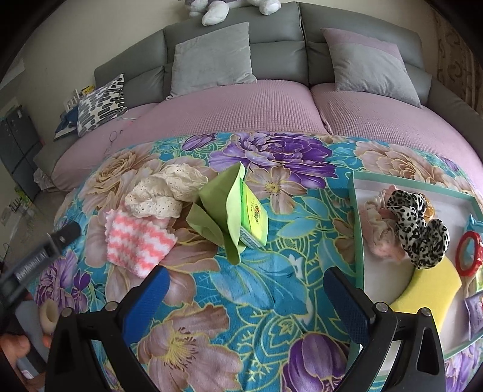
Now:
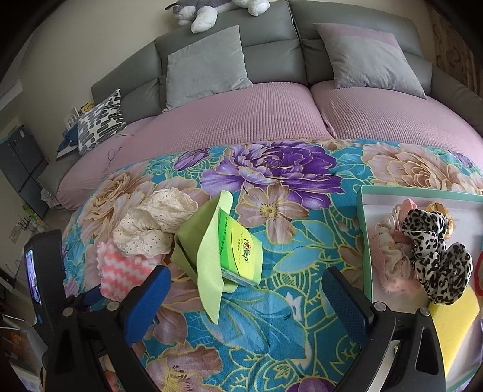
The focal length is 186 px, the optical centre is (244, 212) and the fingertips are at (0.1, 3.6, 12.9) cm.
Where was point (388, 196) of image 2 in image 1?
[376, 182]
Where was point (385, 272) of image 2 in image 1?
[373, 239]
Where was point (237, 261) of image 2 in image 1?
[250, 220]
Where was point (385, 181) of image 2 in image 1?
[374, 172]
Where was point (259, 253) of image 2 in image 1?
[265, 219]
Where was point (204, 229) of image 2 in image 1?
[226, 190]
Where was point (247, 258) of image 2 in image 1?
[257, 219]
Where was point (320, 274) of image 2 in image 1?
[318, 240]
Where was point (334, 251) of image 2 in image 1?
[329, 223]
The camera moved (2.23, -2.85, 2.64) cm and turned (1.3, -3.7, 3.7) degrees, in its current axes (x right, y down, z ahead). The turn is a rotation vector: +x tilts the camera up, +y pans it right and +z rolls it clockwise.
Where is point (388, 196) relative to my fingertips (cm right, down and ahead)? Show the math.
Match in image 1: (376, 182)
Lens distortion: too large to triangulate
Depth by eye ≈ 16.1 cm
Right of the camera ≈ 16.1 cm
Down from the camera ≈ -1.9 cm
Offset = (right, down, depth) - fingertips = (16.1, -1.9, 16.1) - (0.1, 3.6, 12.9) = (16.0, -5.5, 3.2) cm
Between the fingers? no
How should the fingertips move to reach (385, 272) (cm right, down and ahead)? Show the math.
Match in image 1: (373, 239)
Lens distortion: too large to triangulate
Depth by eye ≈ 11.4 cm
Right of the camera ≈ 11.5 cm
Down from the camera ≈ 4.8 cm
Offset = (right, down, depth) - fingertips = (11.5, 4.8, 11.4) - (0.1, 3.6, 12.9) = (11.4, 1.2, -1.5) cm
Between the fingers? no
